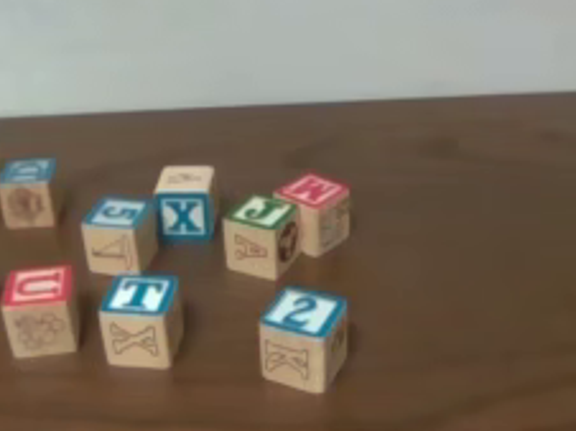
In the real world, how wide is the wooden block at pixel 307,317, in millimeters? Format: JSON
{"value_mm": 35}

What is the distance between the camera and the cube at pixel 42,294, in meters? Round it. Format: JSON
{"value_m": 0.38}

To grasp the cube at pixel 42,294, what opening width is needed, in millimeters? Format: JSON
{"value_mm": 32}

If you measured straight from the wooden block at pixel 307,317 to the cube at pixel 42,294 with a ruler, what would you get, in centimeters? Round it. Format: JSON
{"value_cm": 12}

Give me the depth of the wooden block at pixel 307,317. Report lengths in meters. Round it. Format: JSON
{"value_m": 0.35}

